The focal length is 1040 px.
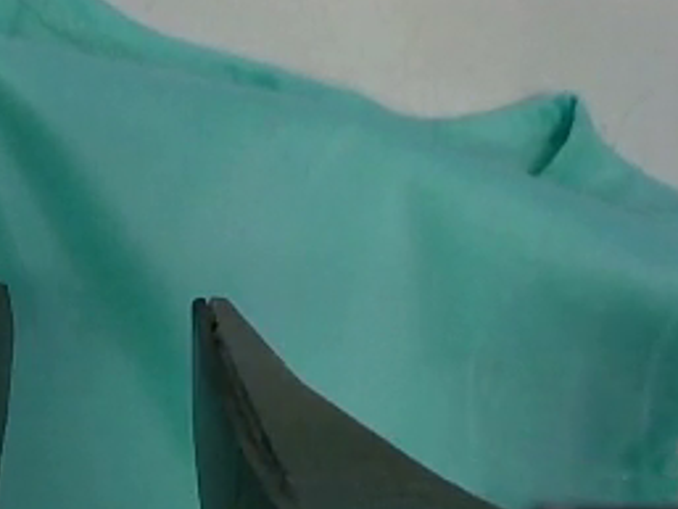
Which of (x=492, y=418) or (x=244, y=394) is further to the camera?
(x=492, y=418)

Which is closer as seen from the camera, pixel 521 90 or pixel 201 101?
pixel 201 101

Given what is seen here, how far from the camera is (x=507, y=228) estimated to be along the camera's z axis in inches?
10.99

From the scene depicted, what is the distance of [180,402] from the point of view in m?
0.26

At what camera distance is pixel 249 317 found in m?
0.25

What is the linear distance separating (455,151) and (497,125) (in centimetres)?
3.8

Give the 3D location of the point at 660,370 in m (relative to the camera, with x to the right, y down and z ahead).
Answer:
(0.087, 0.031, 0.310)

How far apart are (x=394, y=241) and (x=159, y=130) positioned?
69mm

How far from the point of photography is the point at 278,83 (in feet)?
0.87

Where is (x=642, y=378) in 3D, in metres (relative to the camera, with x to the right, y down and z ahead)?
(0.082, 0.034, 0.309)

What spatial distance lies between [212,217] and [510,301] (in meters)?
0.09

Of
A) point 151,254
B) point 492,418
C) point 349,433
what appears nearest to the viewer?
point 349,433

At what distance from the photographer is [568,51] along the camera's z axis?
326 mm

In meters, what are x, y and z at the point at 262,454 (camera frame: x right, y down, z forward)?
(-0.007, 0.017, 0.088)

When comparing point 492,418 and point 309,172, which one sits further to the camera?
point 492,418

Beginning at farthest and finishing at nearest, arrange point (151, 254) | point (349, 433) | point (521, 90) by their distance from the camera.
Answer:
point (521, 90)
point (151, 254)
point (349, 433)

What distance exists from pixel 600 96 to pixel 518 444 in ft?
0.36

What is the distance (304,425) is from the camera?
0.316ft

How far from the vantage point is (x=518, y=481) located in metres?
0.30

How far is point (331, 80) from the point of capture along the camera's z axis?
27.8cm

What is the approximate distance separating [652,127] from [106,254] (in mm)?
193

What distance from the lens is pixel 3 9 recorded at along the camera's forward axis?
0.730 ft

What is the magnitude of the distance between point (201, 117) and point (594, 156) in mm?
135
